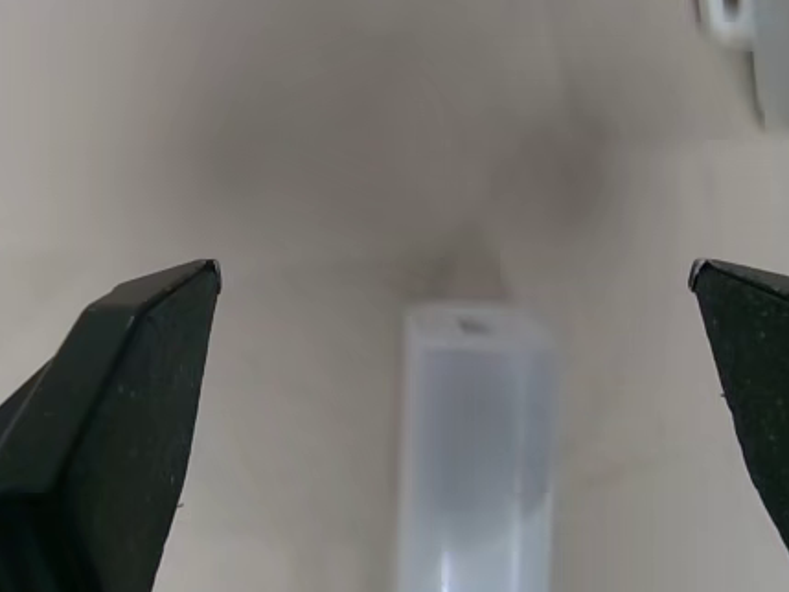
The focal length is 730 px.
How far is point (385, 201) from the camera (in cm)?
13.3
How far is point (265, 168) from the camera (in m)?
0.131
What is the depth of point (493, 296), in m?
0.132
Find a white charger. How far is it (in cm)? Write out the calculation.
Location: (475, 475)
Endpoints: (400, 476), (554, 481)
Size in pixels = sqrt((554 - 400)^2 + (481 - 476)^2) = 154 px
Actual size ≈ 2.7 cm
Depth = focal length * actual size / size in pixels = 730 * 2.7 / 154 = 12.8 cm
